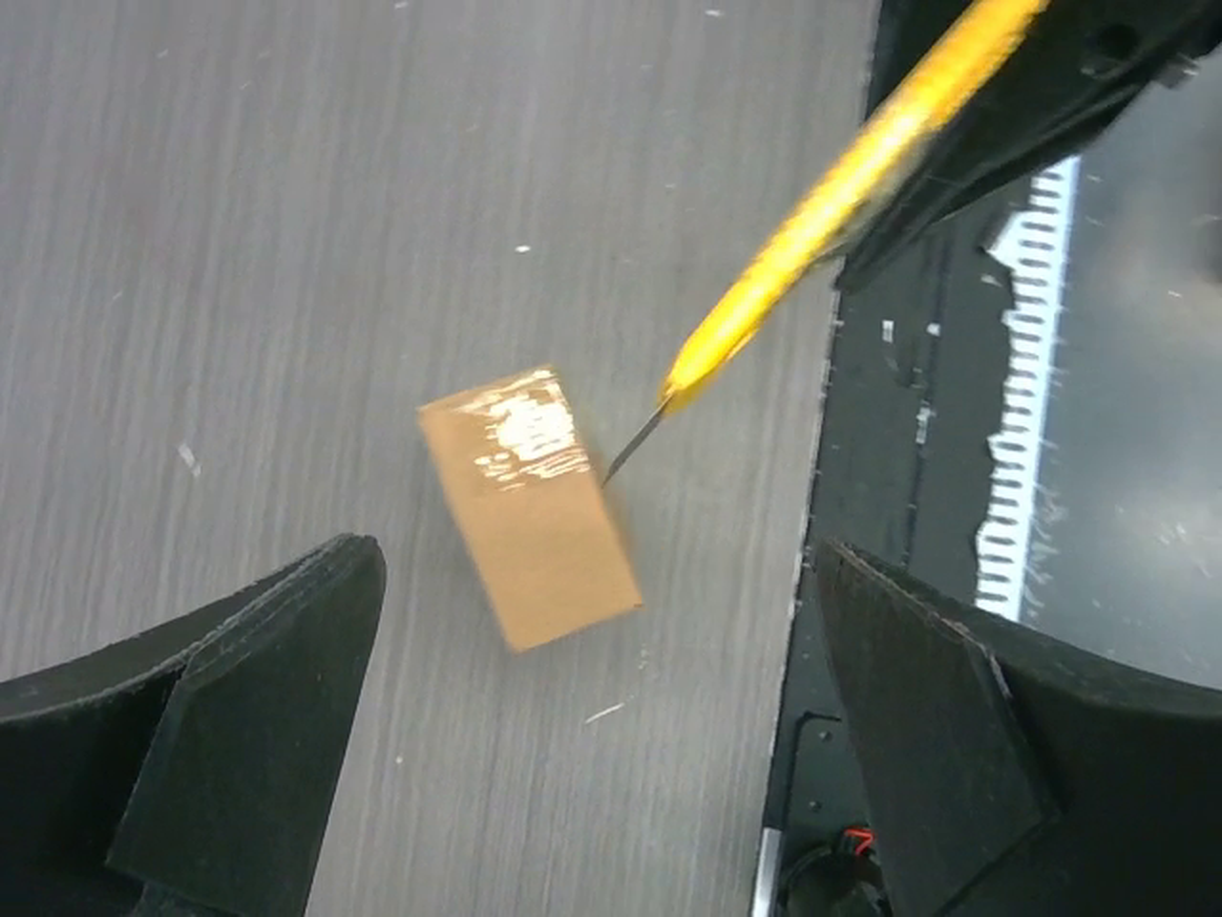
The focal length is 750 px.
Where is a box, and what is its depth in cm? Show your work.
Location: (520, 476)
Endpoints: (484, 386), (577, 629)
Apparent size = sqrt((577 - 484)^2 + (629 - 386)^2) = 260 px
Actual size ≈ 9.1 cm
Distance from the camera = focal length * actual size / apparent size = 750 * 9.1 / 260 = 26.2 cm
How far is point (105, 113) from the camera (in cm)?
46.2
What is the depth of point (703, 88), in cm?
45.3
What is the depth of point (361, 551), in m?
0.135
